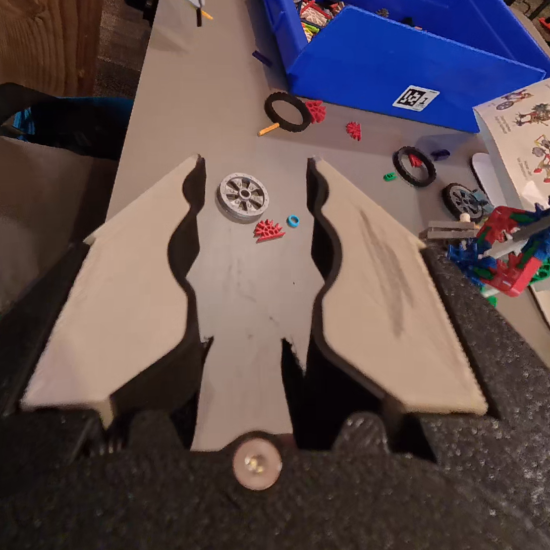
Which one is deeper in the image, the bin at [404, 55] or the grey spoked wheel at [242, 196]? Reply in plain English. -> Of the grey spoked wheel at [242, 196] and the bin at [404, 55], the more remote from the camera is the bin.
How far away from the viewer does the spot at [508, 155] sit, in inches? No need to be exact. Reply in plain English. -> In camera coordinates, the spot at [508, 155] has a depth of 12 inches.
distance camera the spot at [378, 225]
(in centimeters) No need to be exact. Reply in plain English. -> Along the camera's viewing axis, the spot at [378, 225] is 10 centimeters out.
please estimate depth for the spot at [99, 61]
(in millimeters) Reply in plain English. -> Relative to the camera, the spot at [99, 61] sits at a depth of 1219 millimeters.
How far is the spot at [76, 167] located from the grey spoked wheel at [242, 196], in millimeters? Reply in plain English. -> A string stretched from the spot at [76, 167] to the grey spoked wheel at [242, 196] would measure 286 millimeters.
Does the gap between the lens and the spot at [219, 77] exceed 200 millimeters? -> yep
